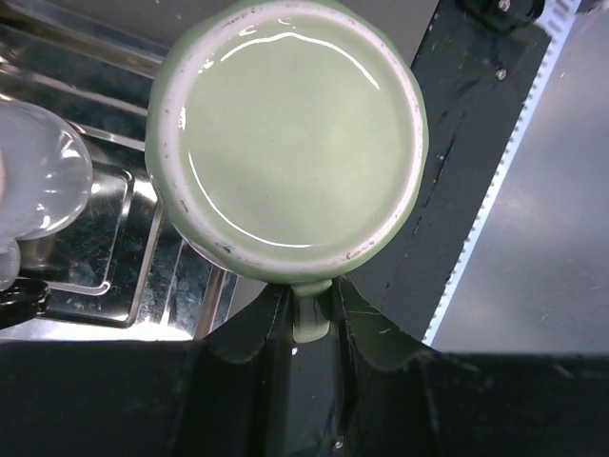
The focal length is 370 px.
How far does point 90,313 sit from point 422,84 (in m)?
0.309

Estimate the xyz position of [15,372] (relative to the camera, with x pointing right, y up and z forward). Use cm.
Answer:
(-2.6, -1.3, 3.2)

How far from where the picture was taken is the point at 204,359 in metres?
0.037

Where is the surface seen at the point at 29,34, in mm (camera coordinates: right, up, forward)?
(-171, 119, 225)

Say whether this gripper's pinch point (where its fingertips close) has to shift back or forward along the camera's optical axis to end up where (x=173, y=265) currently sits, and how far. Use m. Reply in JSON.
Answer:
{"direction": "forward", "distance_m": 0.121}

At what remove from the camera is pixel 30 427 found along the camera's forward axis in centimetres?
3.0

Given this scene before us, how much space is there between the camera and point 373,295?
0.319 meters

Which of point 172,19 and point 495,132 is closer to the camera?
point 172,19

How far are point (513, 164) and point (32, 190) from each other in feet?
1.199

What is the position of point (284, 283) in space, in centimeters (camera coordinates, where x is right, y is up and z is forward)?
(-0.7, -1.6, 11.0)

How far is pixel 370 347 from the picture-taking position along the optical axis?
0.074 meters

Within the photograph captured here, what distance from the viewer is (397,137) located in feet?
0.350

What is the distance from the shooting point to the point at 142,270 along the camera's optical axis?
0.868 feet

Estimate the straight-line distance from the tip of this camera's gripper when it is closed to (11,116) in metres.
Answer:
0.156

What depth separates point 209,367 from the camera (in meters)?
0.039

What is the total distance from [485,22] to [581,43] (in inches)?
4.52

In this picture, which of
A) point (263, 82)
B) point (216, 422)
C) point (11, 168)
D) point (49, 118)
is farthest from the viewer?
point (49, 118)

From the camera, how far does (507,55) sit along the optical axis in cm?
32.2

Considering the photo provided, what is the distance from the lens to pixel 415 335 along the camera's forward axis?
336 mm

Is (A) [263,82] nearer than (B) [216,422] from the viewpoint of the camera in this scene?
No

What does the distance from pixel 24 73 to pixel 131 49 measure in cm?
6.6

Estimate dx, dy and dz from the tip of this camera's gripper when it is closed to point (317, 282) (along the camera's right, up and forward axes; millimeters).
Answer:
(2, 3, -35)

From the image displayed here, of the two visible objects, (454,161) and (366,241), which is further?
(454,161)

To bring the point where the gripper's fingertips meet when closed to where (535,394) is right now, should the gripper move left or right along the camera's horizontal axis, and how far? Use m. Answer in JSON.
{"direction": "right", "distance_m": 0.018}

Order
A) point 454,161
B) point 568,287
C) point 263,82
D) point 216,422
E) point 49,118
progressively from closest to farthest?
point 216,422 → point 263,82 → point 49,118 → point 454,161 → point 568,287

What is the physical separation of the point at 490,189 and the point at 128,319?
32.1cm

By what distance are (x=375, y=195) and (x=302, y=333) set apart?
0.053 metres
